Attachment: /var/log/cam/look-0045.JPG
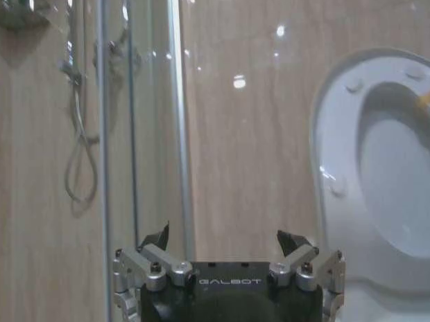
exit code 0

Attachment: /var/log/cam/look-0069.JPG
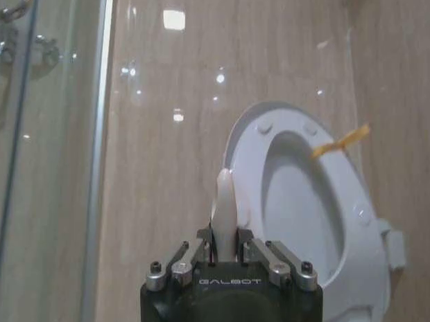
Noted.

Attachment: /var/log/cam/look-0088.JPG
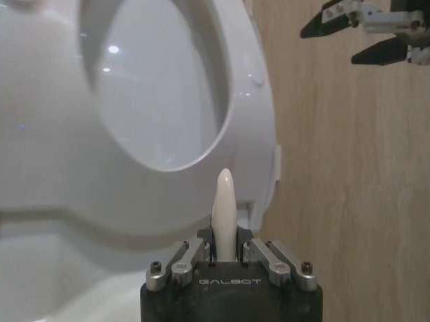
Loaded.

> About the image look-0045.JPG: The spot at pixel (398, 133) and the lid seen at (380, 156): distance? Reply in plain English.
Roughly 6 cm in a straight line.
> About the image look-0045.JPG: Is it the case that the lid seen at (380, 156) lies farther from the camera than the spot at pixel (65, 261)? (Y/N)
N
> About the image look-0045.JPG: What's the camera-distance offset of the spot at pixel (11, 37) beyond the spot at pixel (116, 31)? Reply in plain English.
Depth difference is 54 cm.
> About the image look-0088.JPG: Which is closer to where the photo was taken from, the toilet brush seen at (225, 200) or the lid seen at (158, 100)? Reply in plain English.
The toilet brush is the nearer one.
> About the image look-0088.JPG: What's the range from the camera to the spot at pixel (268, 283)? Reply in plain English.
It's 11 cm away.
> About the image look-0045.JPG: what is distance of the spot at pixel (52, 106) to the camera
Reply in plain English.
It's about 105 cm away.
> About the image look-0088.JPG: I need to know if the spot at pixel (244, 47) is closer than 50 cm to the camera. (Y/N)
Y
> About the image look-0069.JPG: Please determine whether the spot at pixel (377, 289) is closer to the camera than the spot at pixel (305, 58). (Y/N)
Y
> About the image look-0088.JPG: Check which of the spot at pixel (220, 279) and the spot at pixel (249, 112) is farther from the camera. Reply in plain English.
The spot at pixel (249, 112).
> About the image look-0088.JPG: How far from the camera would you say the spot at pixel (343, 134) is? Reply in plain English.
Estimated at 59 cm.
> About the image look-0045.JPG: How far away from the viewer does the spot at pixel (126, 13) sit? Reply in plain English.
I'd estimate 58 cm.
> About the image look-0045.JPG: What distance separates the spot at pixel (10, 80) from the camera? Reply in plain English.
It's about 108 cm away.
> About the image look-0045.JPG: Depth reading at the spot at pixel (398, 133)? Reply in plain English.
57 cm or so.
